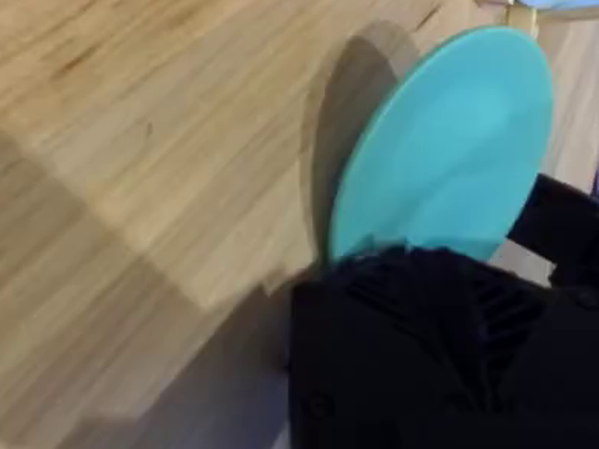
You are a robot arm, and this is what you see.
Input: If you stretched a string from point (584, 431) straight to point (229, 48), how long would it be?
A: 1.6 inches B: 4.4 inches C: 2.7 inches D: 1.0 inches
Output: B: 4.4 inches
Input: How much distance lies between point (3, 203) and point (589, 437), point to point?
A: 4.5 inches B: 8.3 inches
Output: A: 4.5 inches
Input: Estimate the distance from the camera to point (589, 437).
A: 6.8 inches B: 4.3 inches
Output: B: 4.3 inches
Input: What's the spatial distance between point (83, 236) and point (39, 267)?
Output: 0.4 inches
Input: Depth check: is point (39, 267) in front of point (340, 89) from the camera's point of view?
A: No B: Yes
Output: B: Yes
Input: Figure out whether point (3, 203) or point (229, 48) is nearer the camera.
A: point (229, 48) B: point (3, 203)
Output: B: point (3, 203)
